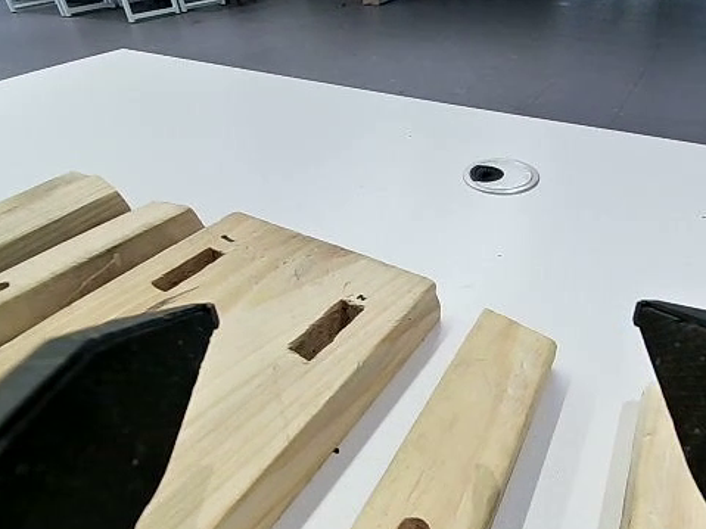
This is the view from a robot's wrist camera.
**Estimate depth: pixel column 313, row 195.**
about 35.0 cm

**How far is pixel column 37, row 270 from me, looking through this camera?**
about 25.8 cm

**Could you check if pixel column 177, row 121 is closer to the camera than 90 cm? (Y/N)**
Y

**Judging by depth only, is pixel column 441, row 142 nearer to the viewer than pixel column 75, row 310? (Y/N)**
N

